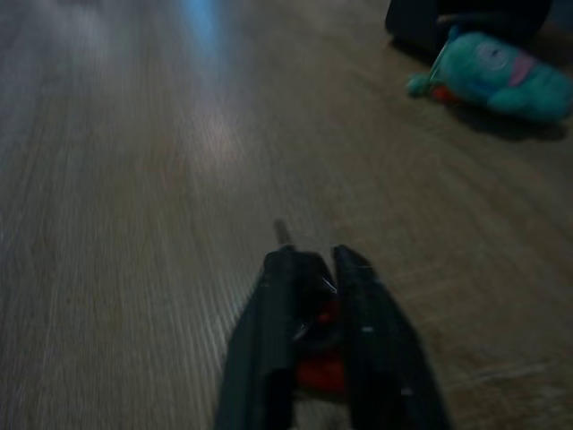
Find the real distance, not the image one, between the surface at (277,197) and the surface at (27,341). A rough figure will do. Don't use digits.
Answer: one hundred forty-nine millimetres
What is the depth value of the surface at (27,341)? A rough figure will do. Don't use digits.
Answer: one hundred seventy-two millimetres
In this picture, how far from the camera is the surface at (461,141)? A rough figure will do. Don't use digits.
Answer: two hundred fifty-four millimetres
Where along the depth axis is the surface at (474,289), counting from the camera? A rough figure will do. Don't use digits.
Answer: one hundred seventy-six millimetres
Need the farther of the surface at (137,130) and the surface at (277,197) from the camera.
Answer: the surface at (137,130)
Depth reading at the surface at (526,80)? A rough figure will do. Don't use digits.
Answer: two hundred fifty millimetres
